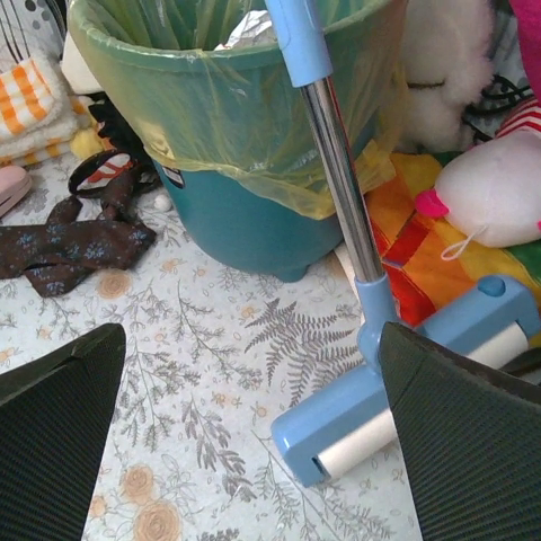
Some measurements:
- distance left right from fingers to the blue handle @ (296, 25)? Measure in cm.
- Right by 2.3cm
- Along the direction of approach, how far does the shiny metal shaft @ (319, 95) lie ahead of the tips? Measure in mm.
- 147mm
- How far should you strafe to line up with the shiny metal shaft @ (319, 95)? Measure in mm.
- Right by 37mm
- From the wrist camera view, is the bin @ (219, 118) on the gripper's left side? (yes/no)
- Yes
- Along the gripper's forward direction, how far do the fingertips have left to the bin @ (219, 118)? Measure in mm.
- 179mm
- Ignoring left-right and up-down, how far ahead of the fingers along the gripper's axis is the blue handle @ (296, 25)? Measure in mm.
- 159mm
